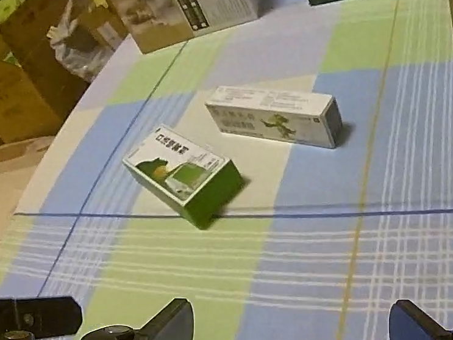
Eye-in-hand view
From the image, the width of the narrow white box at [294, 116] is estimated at 4.4 cm.
